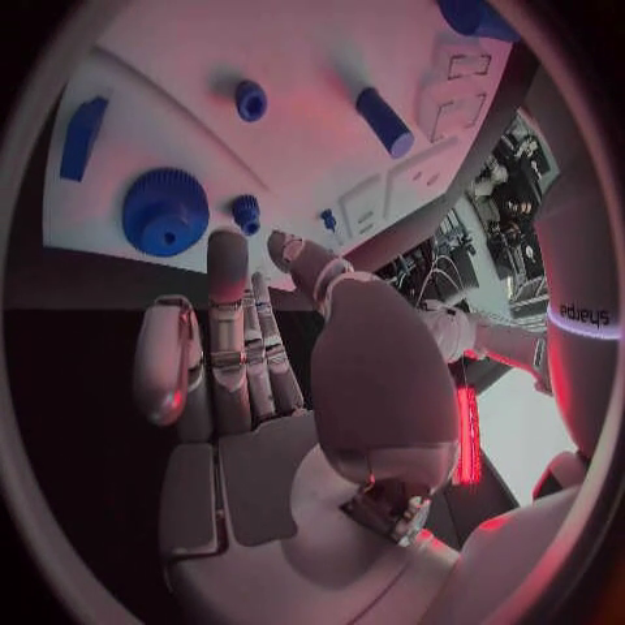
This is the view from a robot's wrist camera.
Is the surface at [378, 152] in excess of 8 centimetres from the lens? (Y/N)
Y

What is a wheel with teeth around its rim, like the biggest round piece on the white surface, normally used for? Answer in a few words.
Passing on turning motion

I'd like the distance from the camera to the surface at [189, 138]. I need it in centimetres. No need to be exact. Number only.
7

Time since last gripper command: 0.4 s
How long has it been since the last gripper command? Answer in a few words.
0.4 seconds

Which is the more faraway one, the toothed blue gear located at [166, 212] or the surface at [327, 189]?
surface at [327, 189]

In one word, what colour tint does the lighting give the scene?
Pink

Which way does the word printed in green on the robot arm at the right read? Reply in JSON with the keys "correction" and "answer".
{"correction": "The word is printed in dark letters, not green.", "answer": "It appears upside down."}

